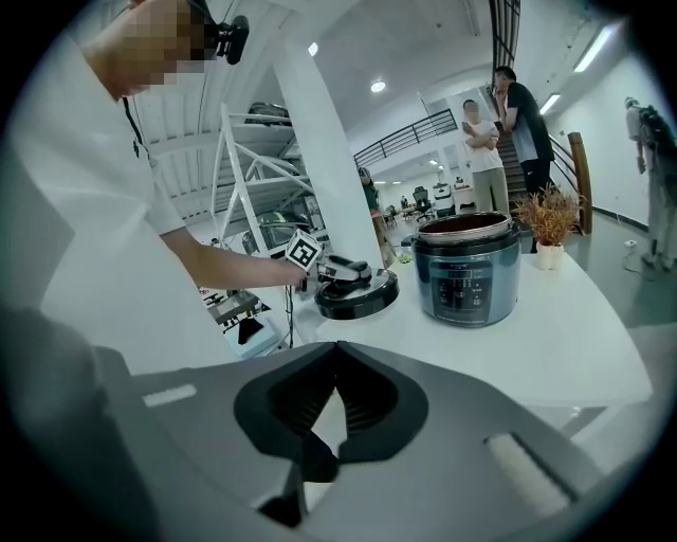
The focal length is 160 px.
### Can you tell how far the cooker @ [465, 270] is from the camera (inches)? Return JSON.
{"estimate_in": 9.1}

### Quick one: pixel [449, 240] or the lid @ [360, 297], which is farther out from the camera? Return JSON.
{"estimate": "lid @ [360, 297]"}

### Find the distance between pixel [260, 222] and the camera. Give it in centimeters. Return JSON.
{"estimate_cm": 93.3}

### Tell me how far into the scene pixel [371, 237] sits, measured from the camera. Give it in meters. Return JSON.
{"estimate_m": 1.093}

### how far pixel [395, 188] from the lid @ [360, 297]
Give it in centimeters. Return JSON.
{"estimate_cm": 733.4}

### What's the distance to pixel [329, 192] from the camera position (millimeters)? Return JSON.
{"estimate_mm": 940}

